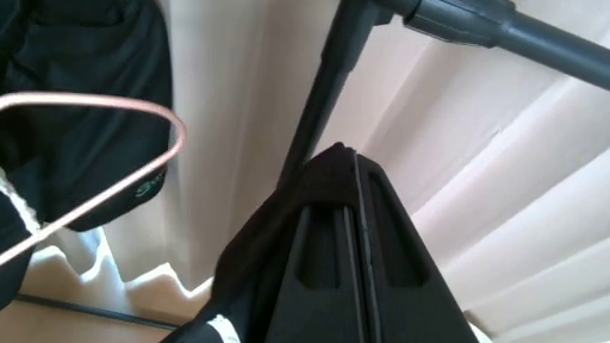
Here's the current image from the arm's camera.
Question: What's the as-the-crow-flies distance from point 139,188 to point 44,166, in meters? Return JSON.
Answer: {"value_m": 0.19}

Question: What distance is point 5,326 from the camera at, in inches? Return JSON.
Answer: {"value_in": 42}

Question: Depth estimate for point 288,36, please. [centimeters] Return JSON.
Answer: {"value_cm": 52}

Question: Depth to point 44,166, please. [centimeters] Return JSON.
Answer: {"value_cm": 50}

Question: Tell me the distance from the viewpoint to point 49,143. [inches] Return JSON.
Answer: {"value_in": 19}

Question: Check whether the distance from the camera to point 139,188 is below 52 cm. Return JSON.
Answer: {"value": false}

